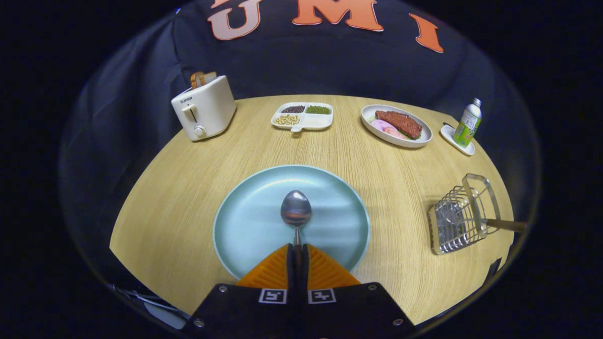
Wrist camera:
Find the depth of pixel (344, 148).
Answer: Roughly 331 mm
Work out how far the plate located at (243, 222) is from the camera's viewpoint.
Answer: Roughly 212 mm
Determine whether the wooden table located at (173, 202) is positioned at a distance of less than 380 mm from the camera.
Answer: Yes
